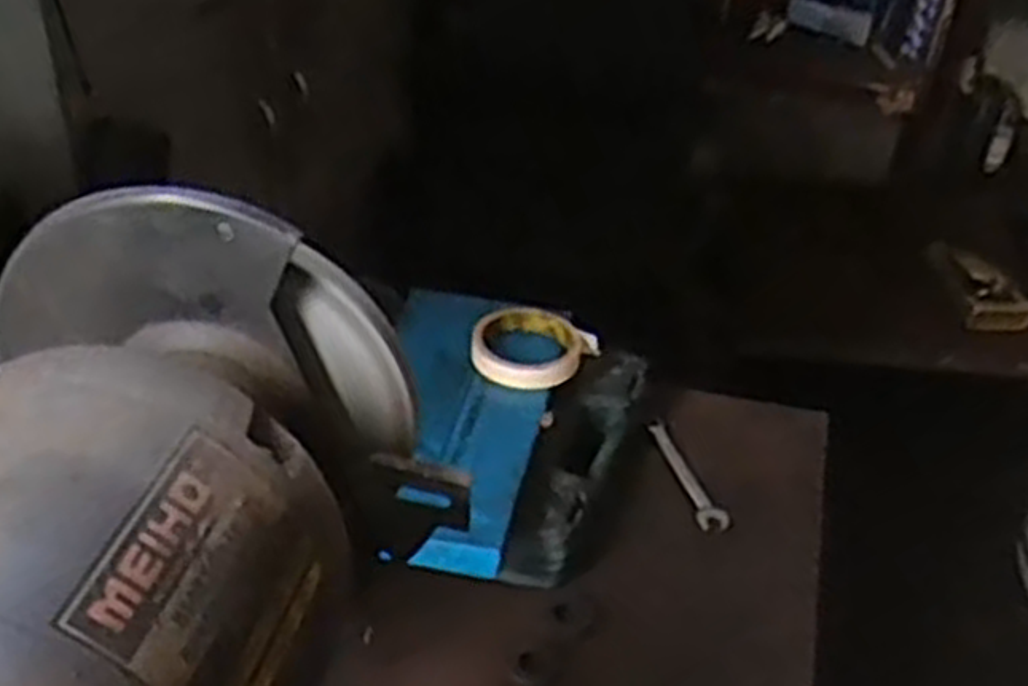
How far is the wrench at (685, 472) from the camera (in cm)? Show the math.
Opposite edges: (646, 426), (721, 533)
Actual span parallel to the image plane ~ 11.3 cm
Span in the image = sqrt((721 - 646)**2 + (533 - 426)**2) = 131 px
Focal length ~ 1170 px
Distance = focal length * actual span / span in the image = 1170 * 11.3 / 131 = 100.9 cm
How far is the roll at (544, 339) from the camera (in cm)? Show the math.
Opposite edges: (469, 349), (598, 349)
Actual span parallel to the image plane ~ 10.8 cm
Span in the image = 598 - 469 = 129 px
Distance = focal length * actual span / span in the image = 1170 * 10.8 / 129 = 98.0 cm
